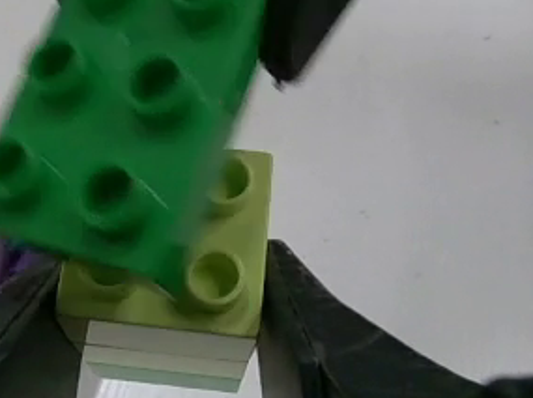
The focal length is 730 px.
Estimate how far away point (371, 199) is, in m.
0.48
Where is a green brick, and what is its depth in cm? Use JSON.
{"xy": [100, 169], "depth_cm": 9.0}
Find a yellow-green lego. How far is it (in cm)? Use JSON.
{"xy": [219, 303], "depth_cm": 11.0}
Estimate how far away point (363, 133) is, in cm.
51.8
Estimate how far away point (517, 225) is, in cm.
47.7
